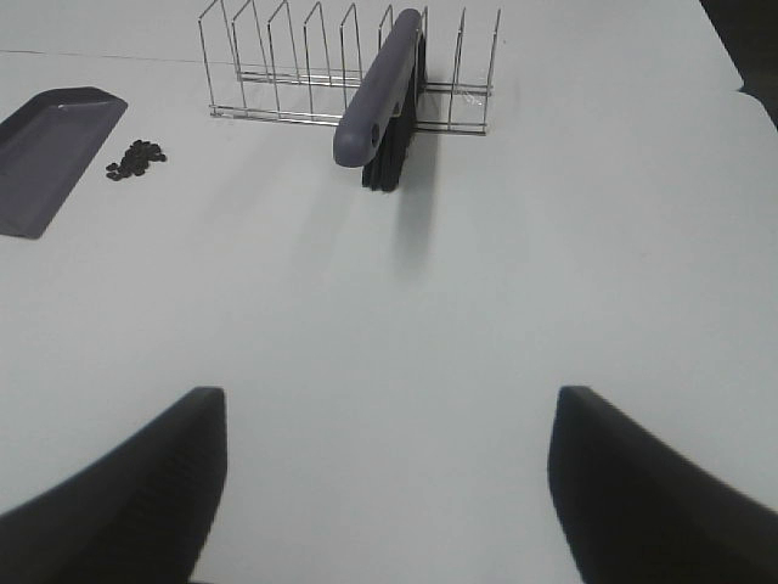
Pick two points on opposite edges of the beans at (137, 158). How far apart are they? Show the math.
Real size ≈ 6.0 cm
Edge pixels: (107, 177), (158, 146)
Size in pixels = √((158 - 107)² + (177 - 146)²) = 60 px
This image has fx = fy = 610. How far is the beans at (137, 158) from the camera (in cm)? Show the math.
Distance from the camera = focal length × real size / size in pixels = 610 × 6.0 / 60 = 61.0 cm
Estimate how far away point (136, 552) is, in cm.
8.0
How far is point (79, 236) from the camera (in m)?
0.53
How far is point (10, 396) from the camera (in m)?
0.42
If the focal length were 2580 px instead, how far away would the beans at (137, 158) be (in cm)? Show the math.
Distance from the camera = focal length × real size / size in pixels = 2580 × 6.0 / 60 = 258.0 cm
